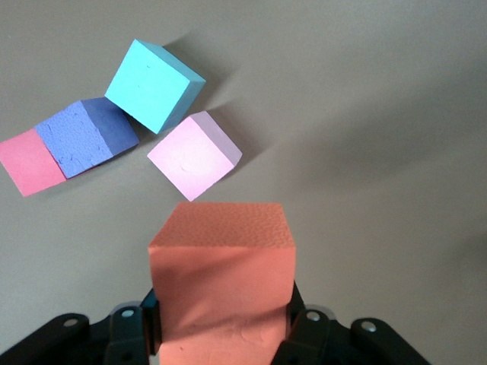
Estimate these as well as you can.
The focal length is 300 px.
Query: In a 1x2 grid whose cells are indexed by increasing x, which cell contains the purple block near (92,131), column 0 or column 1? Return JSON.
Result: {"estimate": "column 0"}
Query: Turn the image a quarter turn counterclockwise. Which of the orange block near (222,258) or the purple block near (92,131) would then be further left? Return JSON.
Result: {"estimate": "the purple block"}
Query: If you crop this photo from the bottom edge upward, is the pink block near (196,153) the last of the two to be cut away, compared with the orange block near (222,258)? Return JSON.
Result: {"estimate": "yes"}
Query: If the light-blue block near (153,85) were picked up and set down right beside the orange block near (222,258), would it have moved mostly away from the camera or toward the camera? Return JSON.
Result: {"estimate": "toward the camera"}
